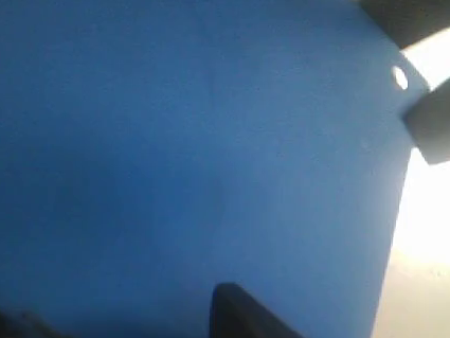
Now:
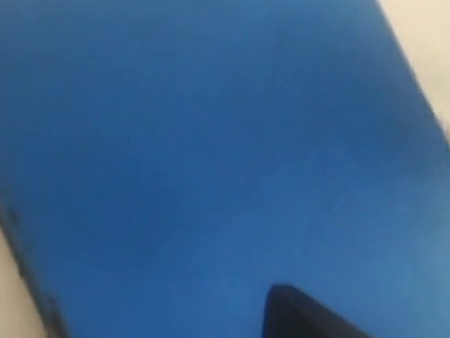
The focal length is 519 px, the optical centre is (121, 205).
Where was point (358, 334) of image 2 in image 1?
on the gripper
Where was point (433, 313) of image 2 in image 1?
[148, 91]
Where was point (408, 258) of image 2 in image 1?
[115, 29]
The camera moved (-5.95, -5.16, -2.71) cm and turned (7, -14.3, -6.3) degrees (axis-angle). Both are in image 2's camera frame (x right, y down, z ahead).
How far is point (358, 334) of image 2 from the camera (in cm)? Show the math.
In image 1: it moves with the camera, so can't triangulate
Depth ≈ 9.7 cm
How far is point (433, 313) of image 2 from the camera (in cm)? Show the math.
In image 1: (148, 91)
Lens distortion: too large to triangulate
Depth ≈ 19.0 cm
